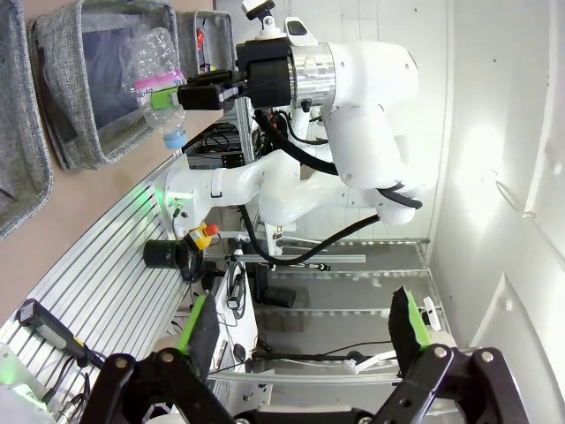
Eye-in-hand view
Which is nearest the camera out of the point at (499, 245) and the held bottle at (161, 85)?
the held bottle at (161, 85)
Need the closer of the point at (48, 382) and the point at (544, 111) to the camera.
the point at (48, 382)
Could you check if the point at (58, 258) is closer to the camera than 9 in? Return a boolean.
false
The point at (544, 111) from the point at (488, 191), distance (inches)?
40.6 in
